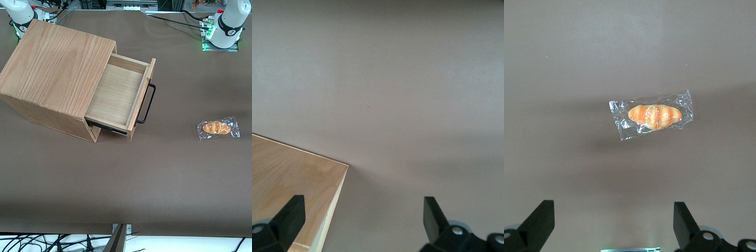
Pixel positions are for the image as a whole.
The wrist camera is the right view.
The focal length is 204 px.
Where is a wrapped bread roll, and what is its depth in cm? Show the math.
Position in the image: (655, 115)
Edges: (628, 117), (682, 117)
Span in pixels = 682 - 628 = 54 px
Real span ~ 13.3 cm
Depth = focal length * real span / span in pixels = 204 * 13.3 / 54 = 50.2 cm
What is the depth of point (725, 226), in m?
0.66
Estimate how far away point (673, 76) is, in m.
0.50
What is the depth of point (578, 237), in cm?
65.4
